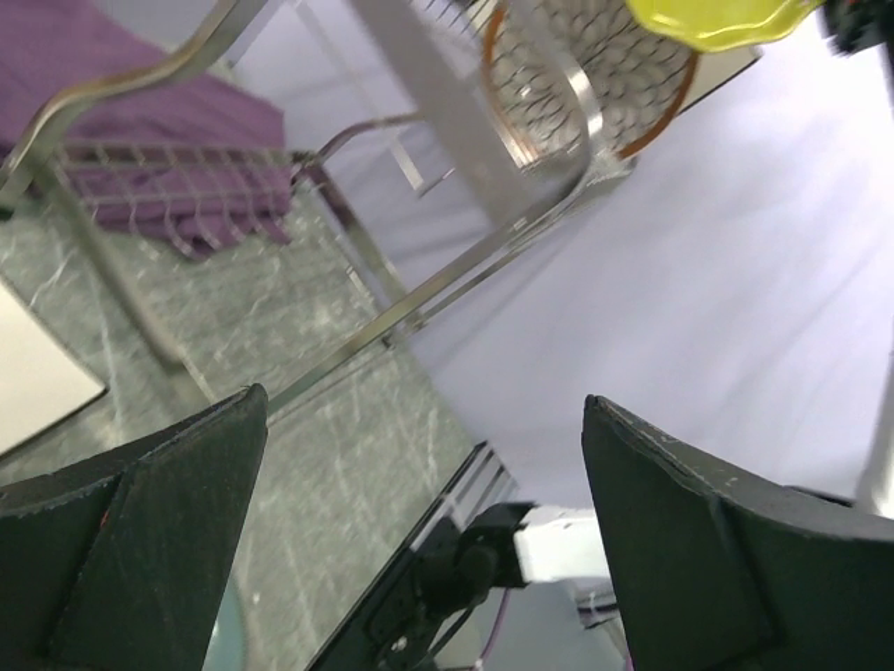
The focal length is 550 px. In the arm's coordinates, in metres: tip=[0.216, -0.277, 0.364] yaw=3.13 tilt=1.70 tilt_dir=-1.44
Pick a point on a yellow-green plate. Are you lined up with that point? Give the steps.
Yellow-green plate: pixel (706, 24)
Going straight down, the gripper lands: left of the picture
Offset right in the picture ≈ 0.095 m
Offset up in the picture ≈ 0.329 m
Picture right, in the arm's axes = (cos(yaw), sin(yaw)) = (cos(3.13), sin(3.13)) = (-1.000, 0.012)
Picture up, in the arm's axes = (-sin(yaw), cos(yaw)) = (-0.012, -1.000)
Move = offset right · picture right + offset up · picture up = 0.095 · (-1.000, 0.012) + 0.329 · (-0.012, -1.000) = (-0.099, -0.328) m
New position = tip + move = (0.216, -0.277) + (-0.099, -0.328) = (0.117, -0.605) m
Distance to move = √((-0.099)² + (-0.328)²) = 0.343 m
Lined up (within 0.02 m)? 0.343 ≥ 0.02, so no
